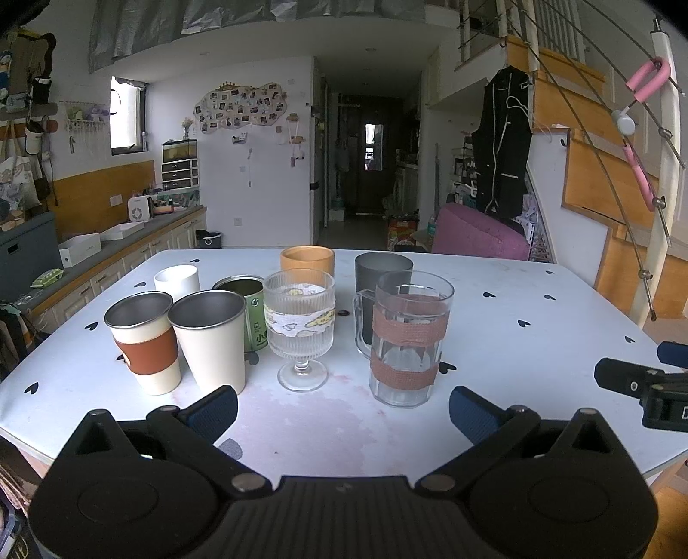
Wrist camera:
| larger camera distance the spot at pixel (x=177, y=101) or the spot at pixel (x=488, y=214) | The spot at pixel (x=177, y=101). |
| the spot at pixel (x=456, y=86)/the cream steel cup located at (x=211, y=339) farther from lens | The spot at pixel (x=456, y=86). |
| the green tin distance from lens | 40 cm. |
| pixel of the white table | (x=516, y=310) |
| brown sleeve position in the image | (x=149, y=355) |
